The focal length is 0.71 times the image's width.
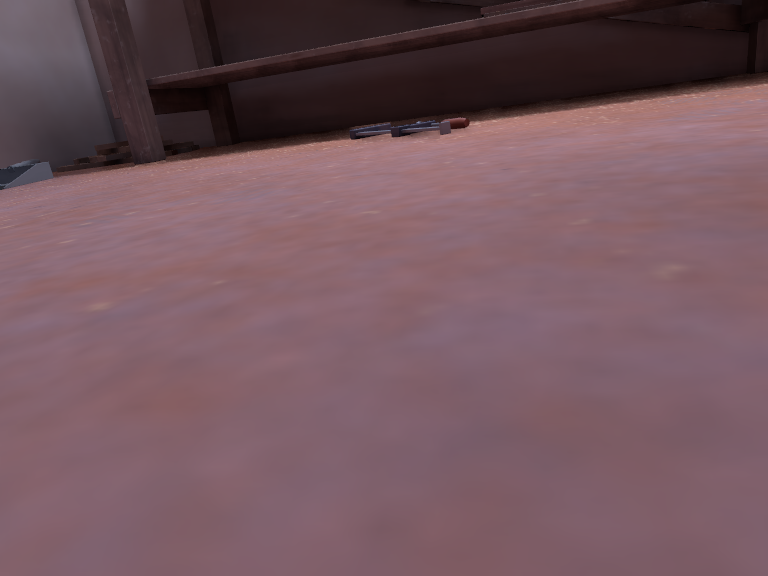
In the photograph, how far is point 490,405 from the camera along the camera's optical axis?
14.7 cm

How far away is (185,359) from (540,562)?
0.150 m

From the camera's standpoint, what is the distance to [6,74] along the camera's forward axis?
6.212 feet

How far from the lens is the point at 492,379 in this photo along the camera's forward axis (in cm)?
16.0

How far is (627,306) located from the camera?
19.4cm

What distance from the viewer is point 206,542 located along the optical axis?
11.3cm

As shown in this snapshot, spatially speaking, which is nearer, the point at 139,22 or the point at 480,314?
the point at 480,314

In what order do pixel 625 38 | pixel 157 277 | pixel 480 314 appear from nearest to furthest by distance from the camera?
pixel 480 314, pixel 157 277, pixel 625 38

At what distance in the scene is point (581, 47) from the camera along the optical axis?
1.823 metres

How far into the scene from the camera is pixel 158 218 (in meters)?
0.555

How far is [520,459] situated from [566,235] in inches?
7.49

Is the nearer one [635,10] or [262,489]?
[262,489]

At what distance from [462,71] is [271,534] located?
2.022 metres

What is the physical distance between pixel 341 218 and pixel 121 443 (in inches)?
11.24

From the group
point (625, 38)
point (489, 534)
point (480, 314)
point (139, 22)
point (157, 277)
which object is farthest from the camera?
point (139, 22)

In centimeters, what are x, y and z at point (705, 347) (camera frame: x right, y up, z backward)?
(9.4, -1.7, -16.0)

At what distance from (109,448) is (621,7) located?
1.650 meters

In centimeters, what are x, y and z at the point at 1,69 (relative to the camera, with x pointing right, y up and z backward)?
(-131.0, 74.9, -187.7)

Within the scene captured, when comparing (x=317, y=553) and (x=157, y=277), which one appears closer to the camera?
(x=317, y=553)

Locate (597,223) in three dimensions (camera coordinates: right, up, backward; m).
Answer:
(0.118, 0.036, -0.304)

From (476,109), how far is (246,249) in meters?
1.771

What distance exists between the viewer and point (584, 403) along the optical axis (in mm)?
141

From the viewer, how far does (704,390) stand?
5.49 inches
